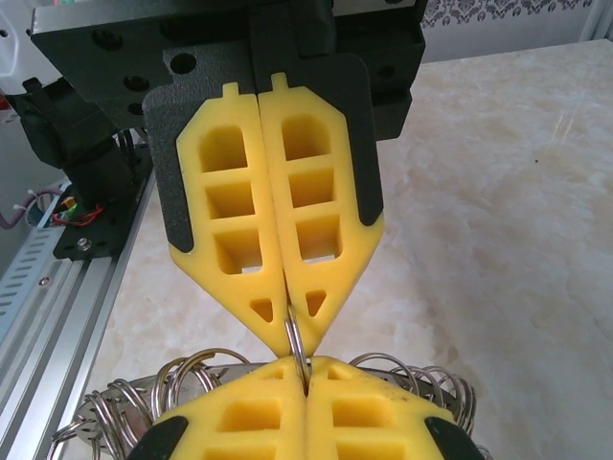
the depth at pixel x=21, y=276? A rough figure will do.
It's about 38 centimeters away.
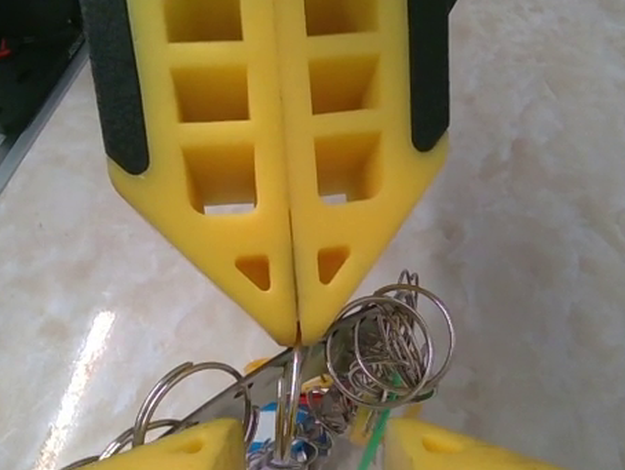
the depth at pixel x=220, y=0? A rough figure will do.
It's about 8 centimeters away.
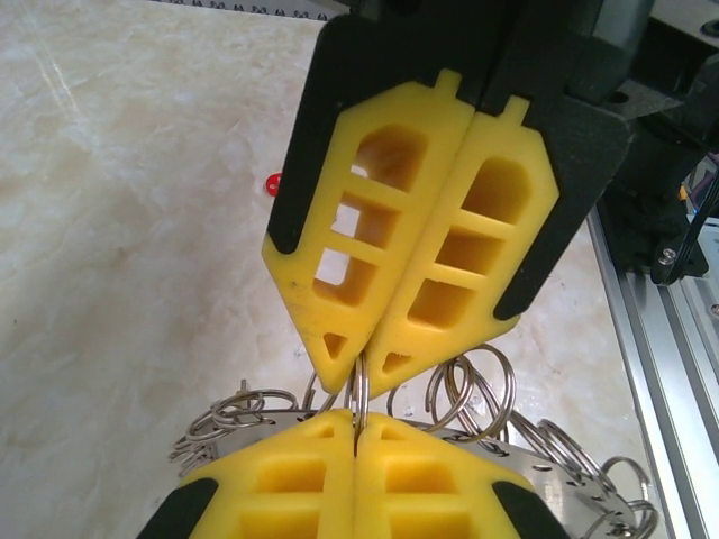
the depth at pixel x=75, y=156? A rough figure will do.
It's about 38 centimeters away.
